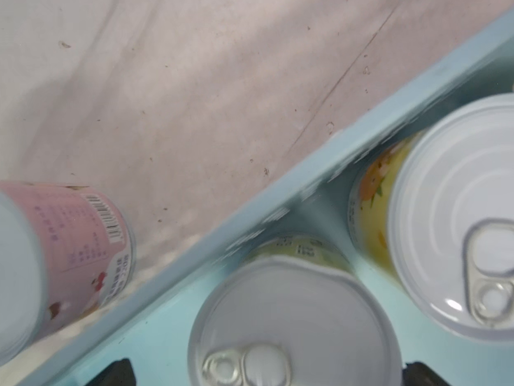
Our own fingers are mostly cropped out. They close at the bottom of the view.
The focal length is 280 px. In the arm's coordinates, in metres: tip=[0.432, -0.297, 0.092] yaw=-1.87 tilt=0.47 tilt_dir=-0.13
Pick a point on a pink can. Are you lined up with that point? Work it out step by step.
Pink can: at (9, 257)
Where the gripper would land: (272, 369)
Error right in the image ≈ -0.104 m
Error up in the image ≈ 0.037 m
Image right, in the arm's axes = (cos(yaw), sin(yaw)) = (cos(-1.87), sin(-1.87)) = (-0.295, -0.956)
Image up, in the arm's axes = (-sin(yaw), cos(yaw)) = (0.956, -0.295)
Move = error right × image right + error up × image up = -0.104 × (-0.295, -0.956) + 0.037 × (0.956, -0.295) = (0.066, 0.089) m
Target = tip + move = (0.432, -0.297) + (0.066, 0.089) = (0.498, -0.208) m
Distance to move = √(0.066² + 0.089²) = 0.111 m
Lined up (within 0.02 m)? 0.111 ≥ 0.02, so no
